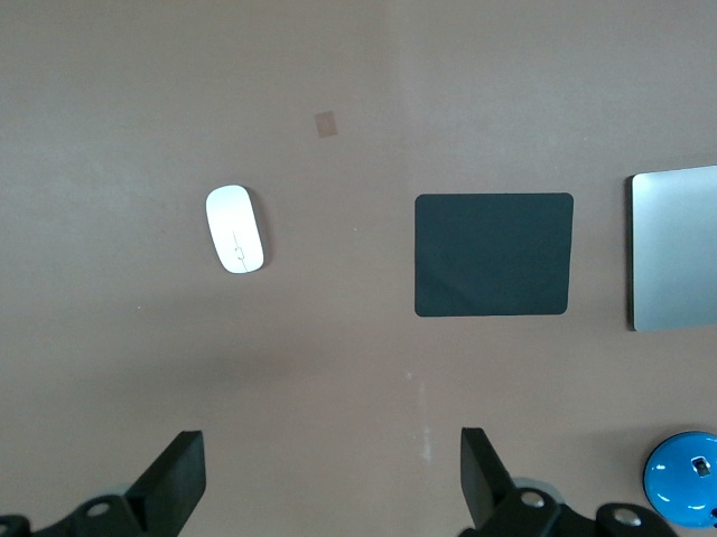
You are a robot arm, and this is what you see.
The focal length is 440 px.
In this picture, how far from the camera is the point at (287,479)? 0.631 meters
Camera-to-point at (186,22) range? 0.520 meters
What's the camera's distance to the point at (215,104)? 0.538 meters
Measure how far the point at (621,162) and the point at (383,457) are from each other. 0.514 meters
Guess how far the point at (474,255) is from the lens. 0.575 meters
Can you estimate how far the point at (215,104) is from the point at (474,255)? 0.382 meters
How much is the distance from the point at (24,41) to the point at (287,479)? 0.664 meters
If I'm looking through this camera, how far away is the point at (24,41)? 0.523 meters
